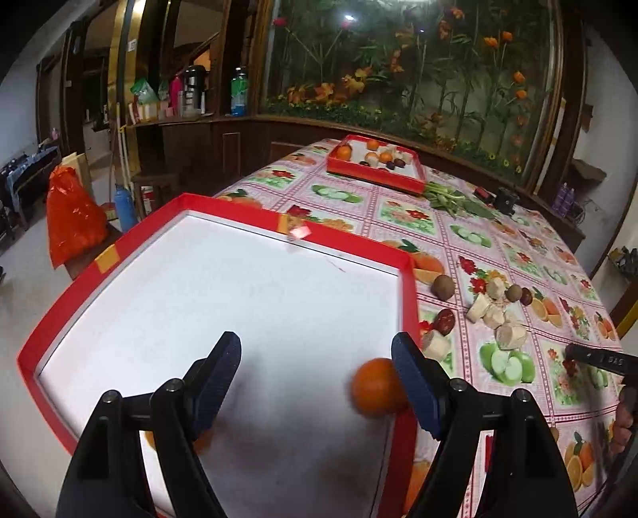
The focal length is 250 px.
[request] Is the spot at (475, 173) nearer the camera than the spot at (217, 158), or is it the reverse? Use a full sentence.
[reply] Of the spot at (217, 158) and the spot at (475, 173), the one nearer the lens is the spot at (475, 173).
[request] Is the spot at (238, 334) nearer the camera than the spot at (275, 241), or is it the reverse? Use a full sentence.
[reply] Of the spot at (275, 241) and the spot at (238, 334), the one nearer the lens is the spot at (238, 334).
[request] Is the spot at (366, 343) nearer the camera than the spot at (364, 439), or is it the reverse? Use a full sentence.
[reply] Of the spot at (364, 439) and the spot at (366, 343), the one nearer the lens is the spot at (364, 439).
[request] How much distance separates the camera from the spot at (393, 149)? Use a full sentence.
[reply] From where the picture was taken, the spot at (393, 149) is about 587 mm away.
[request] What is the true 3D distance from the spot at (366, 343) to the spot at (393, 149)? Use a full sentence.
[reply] distance from the spot at (366, 343) to the spot at (393, 149) is roughly 586 mm
